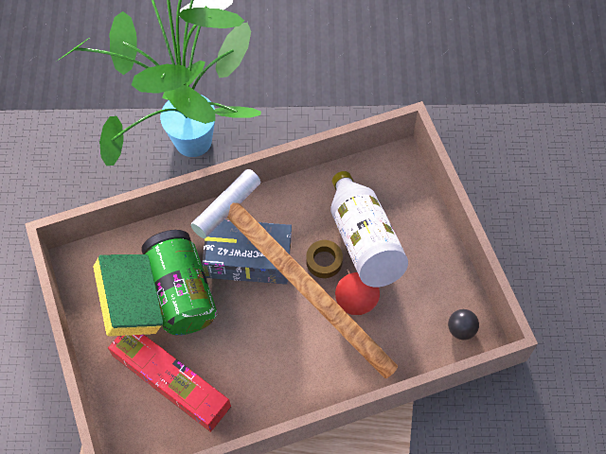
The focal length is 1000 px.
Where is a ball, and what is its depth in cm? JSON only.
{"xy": [463, 324], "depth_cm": 136.1}
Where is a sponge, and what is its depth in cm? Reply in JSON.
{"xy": [127, 294], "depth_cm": 133.0}
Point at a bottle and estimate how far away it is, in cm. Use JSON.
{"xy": [366, 233], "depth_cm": 135.0}
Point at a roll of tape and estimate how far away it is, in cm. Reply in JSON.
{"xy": [329, 249], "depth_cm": 144.1}
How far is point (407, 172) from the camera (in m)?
1.509
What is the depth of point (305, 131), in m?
1.547
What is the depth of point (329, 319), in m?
1.334
